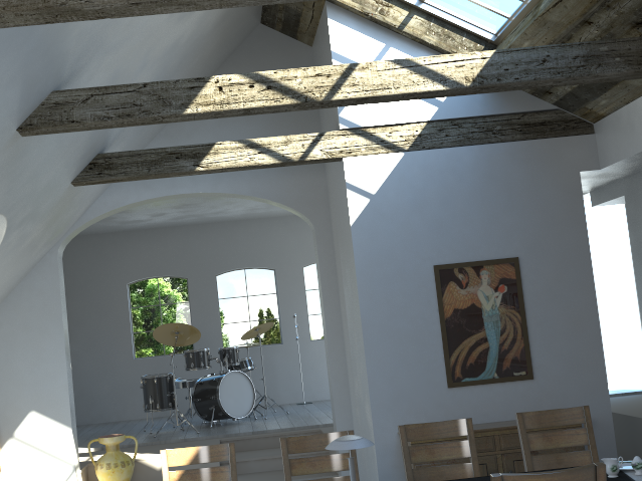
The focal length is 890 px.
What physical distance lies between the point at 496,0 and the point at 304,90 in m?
2.32

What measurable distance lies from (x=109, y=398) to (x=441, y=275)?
7.56 meters

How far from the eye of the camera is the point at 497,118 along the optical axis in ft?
26.1

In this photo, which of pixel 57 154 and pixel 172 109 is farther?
pixel 57 154

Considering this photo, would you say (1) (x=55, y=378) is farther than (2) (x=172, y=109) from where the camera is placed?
Yes

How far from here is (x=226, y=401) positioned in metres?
11.4

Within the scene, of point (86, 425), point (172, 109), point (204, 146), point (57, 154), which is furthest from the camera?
point (86, 425)

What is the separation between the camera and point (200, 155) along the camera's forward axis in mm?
7636

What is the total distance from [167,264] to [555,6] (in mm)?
8752

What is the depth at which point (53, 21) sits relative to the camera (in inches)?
150

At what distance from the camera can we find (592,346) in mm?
7796

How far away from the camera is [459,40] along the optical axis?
7.85m

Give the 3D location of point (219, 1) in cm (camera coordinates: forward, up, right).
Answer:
(383, 103, -44)

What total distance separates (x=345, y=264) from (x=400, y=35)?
6.87ft

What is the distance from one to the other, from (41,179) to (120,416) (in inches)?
298

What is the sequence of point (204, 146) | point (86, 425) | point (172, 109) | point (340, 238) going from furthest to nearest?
point (86, 425) > point (340, 238) > point (204, 146) > point (172, 109)

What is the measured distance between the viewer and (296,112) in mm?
9046

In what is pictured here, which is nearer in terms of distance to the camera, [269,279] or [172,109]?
[172,109]

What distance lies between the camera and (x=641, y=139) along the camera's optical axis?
7.19 m

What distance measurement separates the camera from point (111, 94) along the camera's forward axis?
5.62m

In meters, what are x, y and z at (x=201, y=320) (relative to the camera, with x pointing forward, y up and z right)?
(13.83, -1.26, -1.87)

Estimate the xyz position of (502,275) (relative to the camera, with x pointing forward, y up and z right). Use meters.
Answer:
(7.78, -0.30, 1.55)

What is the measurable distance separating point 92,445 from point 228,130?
4308 mm
